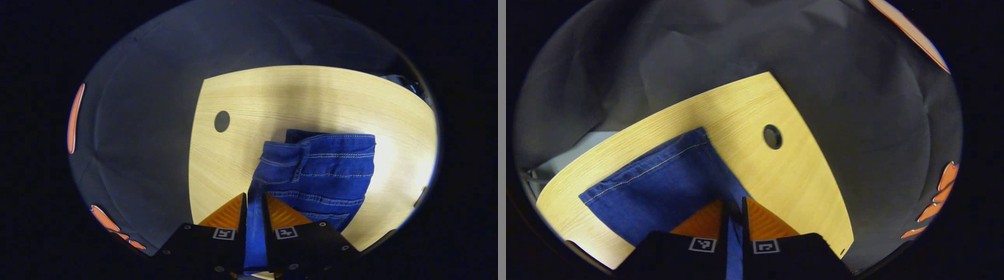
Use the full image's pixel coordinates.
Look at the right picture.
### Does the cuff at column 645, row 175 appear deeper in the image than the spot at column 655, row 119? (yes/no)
No

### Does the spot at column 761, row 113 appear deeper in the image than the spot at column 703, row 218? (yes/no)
Yes

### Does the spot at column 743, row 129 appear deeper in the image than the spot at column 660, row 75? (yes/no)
No

